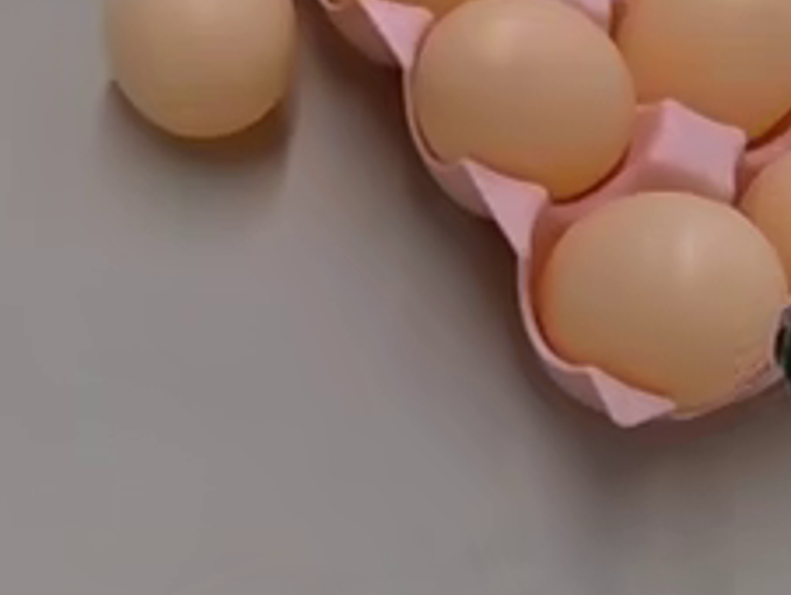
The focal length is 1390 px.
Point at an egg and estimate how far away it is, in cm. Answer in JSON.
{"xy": [523, 92], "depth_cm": 25.0}
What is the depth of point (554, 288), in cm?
24.1
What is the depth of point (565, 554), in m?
0.227
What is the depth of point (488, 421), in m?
0.243
